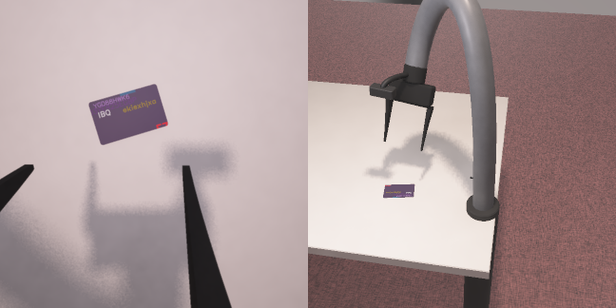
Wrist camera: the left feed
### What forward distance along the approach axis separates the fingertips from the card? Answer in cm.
13.3cm

